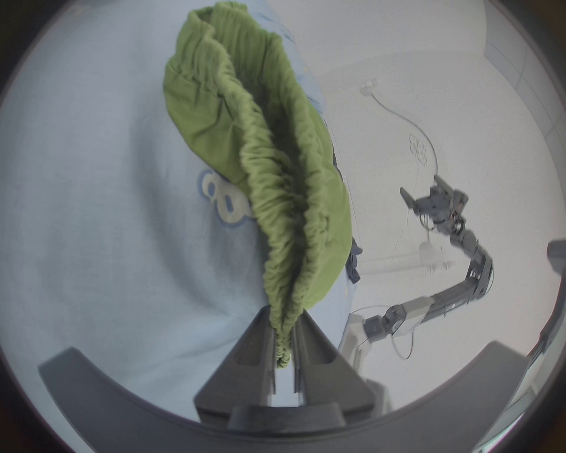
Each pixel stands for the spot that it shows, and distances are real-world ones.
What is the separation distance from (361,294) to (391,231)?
0.393 meters

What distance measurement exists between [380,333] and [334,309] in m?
0.252

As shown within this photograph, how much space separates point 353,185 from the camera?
88.6 cm

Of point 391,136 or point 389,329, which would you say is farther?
point 391,136

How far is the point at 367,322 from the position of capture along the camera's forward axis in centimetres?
40.4

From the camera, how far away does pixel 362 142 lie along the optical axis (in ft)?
2.843

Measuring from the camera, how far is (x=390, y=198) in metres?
0.767

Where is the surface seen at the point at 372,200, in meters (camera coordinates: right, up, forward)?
(0.529, 0.157, 0.822)

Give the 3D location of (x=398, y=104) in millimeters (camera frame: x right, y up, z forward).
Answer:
(816, 864, 734)

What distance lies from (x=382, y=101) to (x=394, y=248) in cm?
103.8

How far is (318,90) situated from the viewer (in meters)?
0.608

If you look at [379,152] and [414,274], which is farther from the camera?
[379,152]

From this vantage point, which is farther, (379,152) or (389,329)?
(379,152)

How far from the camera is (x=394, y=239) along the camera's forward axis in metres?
0.743

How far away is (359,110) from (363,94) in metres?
0.175

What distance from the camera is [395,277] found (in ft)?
2.305

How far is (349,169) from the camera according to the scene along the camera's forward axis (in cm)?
90.7

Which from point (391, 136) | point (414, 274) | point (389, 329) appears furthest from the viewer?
point (391, 136)

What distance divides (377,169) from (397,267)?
0.593 metres

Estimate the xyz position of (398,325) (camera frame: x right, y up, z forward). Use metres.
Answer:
(0.350, -0.298, 0.345)

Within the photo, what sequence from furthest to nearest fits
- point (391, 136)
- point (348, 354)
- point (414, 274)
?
point (391, 136) > point (414, 274) > point (348, 354)

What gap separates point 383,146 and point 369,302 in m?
0.941

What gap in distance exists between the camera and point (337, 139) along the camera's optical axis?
3.159 ft
